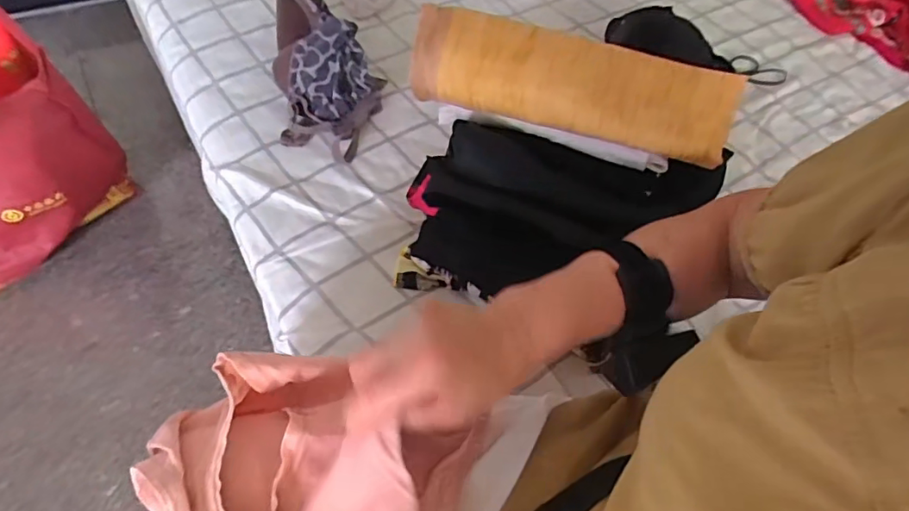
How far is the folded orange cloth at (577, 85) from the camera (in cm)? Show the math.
Endpoints: (413, 45), (734, 121)
Actual size ≈ 30.1 cm
Apparent size = √((734 − 413)² + (121 − 45)²) = 330 px
Focal length ≈ 540 px
Depth = focal length × actual size ÷ apparent size = 540 × 30.1 ÷ 330 = 49.3 cm
